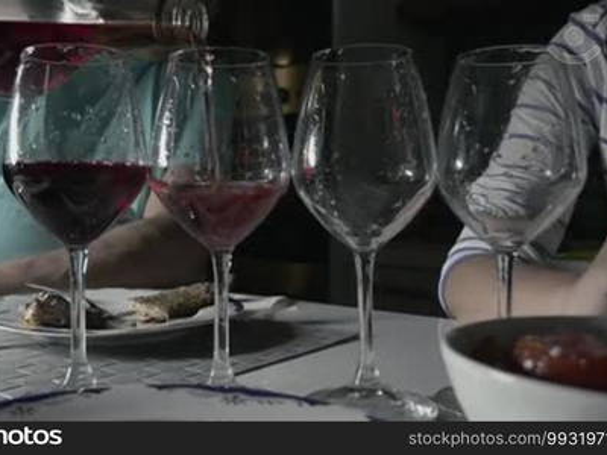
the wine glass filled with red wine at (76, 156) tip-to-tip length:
9in
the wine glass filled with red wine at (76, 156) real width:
3in
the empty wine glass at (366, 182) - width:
3in
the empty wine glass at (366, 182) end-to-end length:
9in
